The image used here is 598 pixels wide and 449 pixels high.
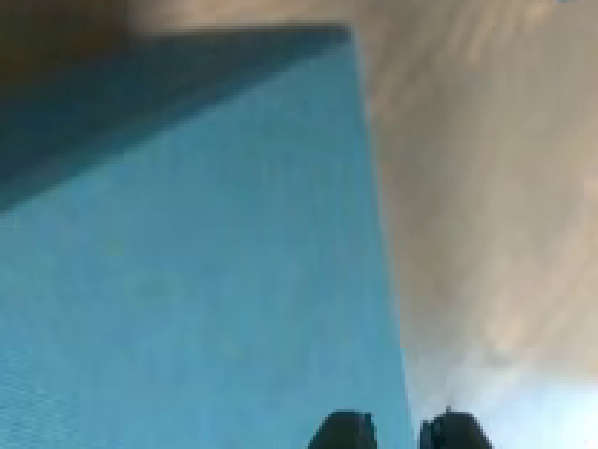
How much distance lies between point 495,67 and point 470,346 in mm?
185

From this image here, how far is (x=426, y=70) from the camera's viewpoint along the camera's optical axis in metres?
0.521

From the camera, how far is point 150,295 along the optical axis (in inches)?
8.52

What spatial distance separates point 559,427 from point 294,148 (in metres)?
0.570

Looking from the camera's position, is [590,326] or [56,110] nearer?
[56,110]

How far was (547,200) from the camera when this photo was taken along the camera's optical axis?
2.338ft

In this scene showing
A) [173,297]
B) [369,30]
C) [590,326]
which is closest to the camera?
[173,297]

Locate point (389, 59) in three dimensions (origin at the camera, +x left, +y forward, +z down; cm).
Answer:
(-4.8, 48.3, -8.7)

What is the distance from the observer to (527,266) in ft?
2.220

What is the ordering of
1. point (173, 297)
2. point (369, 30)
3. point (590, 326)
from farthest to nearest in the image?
point (590, 326) → point (369, 30) → point (173, 297)

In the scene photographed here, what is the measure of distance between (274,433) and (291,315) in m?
0.032

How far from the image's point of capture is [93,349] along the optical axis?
20.3 cm

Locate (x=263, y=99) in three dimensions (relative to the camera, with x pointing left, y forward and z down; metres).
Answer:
(0.009, 0.248, -0.033)

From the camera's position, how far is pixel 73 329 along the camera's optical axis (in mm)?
198

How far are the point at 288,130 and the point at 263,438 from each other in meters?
0.082

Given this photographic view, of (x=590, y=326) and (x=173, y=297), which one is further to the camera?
(x=590, y=326)

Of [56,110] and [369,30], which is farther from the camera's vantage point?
[369,30]

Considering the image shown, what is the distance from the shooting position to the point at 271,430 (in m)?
0.259

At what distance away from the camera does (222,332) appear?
0.787 feet

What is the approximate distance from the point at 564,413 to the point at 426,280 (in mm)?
300

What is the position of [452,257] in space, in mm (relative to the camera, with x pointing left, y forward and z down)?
(-94, 562, 19)

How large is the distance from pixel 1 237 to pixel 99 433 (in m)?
0.050

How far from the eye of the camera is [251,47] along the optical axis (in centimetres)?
27.4
